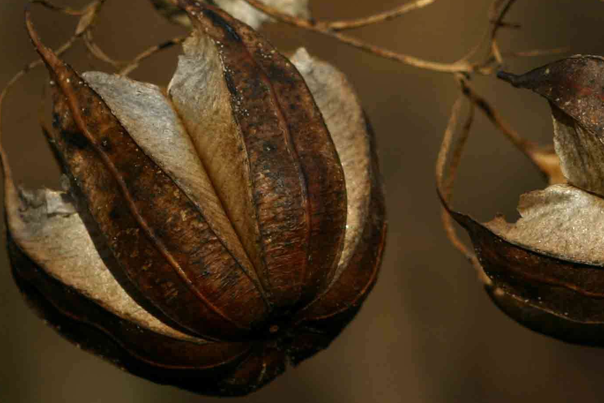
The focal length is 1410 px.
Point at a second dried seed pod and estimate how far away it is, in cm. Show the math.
Position in the image: (204, 209)
Edges: (35, 304), (363, 120)
Apparent span = √((363 - 35)² + (304 - 120)²) = 376 px
Real span ≈ 3.0 cm
Distance from the camera = focal length × real span / apparent span = 1410 × 3.0 / 376 = 11.2 cm
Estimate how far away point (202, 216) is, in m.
0.109
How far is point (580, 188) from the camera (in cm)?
11.9
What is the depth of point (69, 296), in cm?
11.3
